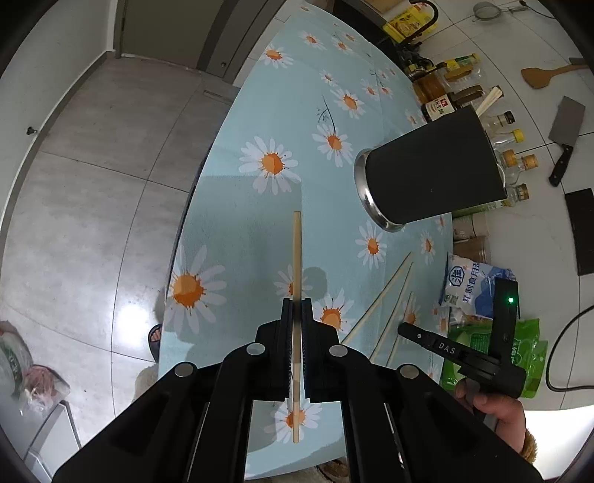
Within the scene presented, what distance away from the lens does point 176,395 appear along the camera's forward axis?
0.171 ft

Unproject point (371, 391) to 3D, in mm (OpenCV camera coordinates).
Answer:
(22, 43, 57)

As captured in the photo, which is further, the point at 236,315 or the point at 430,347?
the point at 430,347

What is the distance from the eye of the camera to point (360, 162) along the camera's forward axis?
0.268 m

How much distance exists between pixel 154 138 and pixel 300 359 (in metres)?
1.235

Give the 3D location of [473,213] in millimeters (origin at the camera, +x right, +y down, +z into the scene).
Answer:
(370, -74, 378)

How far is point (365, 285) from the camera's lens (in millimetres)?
248

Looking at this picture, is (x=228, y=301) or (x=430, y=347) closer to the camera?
(x=228, y=301)

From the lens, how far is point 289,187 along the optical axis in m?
0.211

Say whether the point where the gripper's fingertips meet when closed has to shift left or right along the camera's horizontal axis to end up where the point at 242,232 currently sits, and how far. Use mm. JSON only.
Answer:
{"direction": "left", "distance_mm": 44}

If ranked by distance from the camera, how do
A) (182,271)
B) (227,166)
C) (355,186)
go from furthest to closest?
(355,186)
(227,166)
(182,271)

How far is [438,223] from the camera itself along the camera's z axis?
15.22 inches

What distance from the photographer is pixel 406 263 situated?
0.301m

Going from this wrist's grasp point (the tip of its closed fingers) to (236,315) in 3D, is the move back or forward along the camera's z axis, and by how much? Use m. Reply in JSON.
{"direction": "forward", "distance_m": 0.038}

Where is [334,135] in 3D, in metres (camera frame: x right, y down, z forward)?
(0.045, -0.140, 0.258)

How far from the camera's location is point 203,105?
105.8cm

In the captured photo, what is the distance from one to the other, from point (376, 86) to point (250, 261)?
427 mm

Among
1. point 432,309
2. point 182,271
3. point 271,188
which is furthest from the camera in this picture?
point 432,309

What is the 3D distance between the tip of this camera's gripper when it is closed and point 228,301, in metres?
0.064

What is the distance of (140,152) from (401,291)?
1206 mm

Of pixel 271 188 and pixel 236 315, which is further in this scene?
pixel 271 188

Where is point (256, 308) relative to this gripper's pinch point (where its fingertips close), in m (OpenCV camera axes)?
(-0.034, 0.013, 0.047)

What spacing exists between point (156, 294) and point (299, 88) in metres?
0.959

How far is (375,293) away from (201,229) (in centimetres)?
20.1

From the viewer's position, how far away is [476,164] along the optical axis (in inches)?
5.91

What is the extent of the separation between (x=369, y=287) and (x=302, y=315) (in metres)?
0.167

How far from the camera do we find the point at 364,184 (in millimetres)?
261
